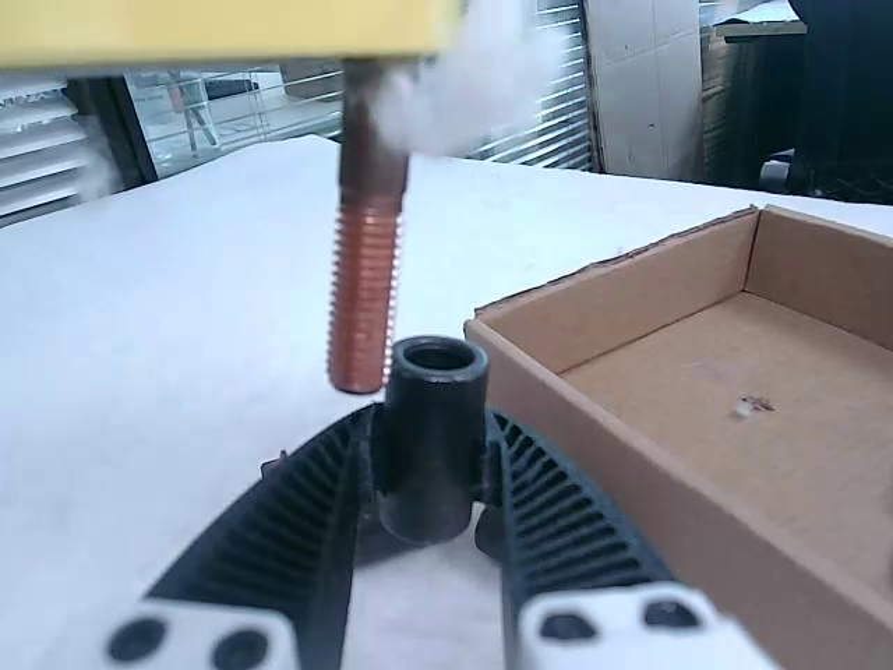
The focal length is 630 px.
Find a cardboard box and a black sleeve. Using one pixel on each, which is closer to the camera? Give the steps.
Cardboard box: pixel (656, 314), depth ~ 27.0 cm
Black sleeve: pixel (436, 427), depth ~ 11.4 cm
Depths: 11.4 < 27.0
Closer to the camera: black sleeve
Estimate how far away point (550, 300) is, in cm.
23.4
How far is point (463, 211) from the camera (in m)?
0.470
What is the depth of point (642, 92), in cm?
132.4
